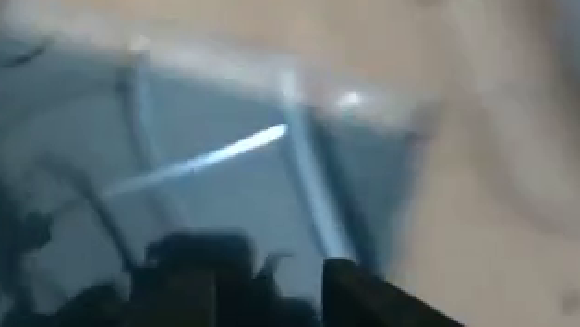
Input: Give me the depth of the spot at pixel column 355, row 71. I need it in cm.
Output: Approximately 17.4 cm
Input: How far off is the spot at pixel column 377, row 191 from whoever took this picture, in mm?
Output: Approximately 169 mm
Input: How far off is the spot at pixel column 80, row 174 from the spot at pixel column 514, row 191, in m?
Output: Approximately 0.120 m
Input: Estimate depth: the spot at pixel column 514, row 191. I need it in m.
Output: Approximately 0.176 m
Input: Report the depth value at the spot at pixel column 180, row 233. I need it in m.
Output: Approximately 0.157 m
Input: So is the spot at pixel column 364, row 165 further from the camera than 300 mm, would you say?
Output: No
